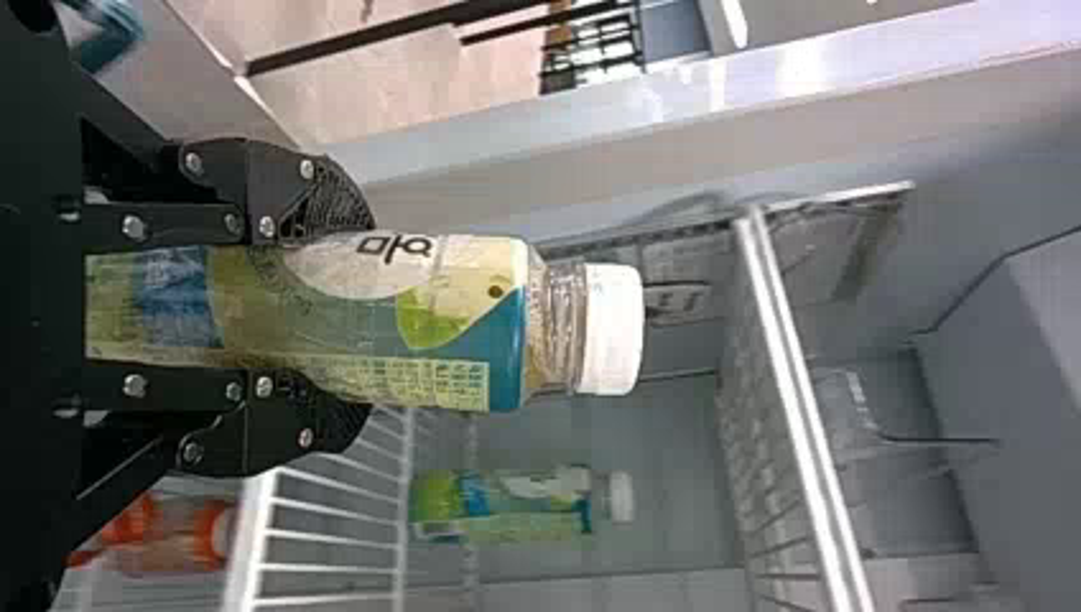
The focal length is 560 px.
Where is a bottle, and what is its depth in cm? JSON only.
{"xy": [437, 322], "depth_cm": 14.8}
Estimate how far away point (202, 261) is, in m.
0.15
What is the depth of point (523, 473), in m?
0.44
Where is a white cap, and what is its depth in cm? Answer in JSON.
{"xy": [613, 281], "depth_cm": 16.3}
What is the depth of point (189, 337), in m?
0.15
